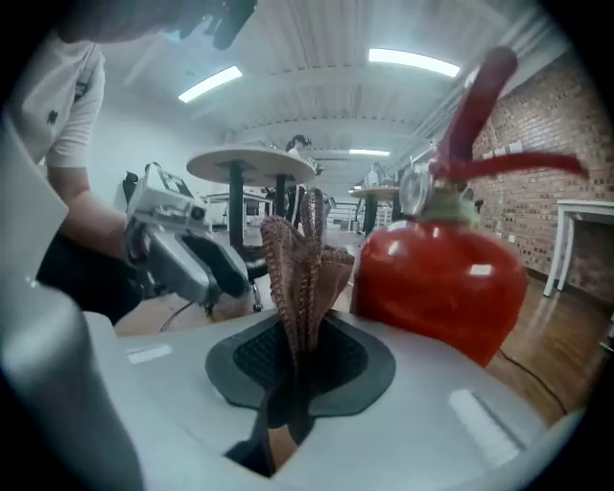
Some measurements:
The camera is separated from the surface at (199, 307) by 49.8 cm.
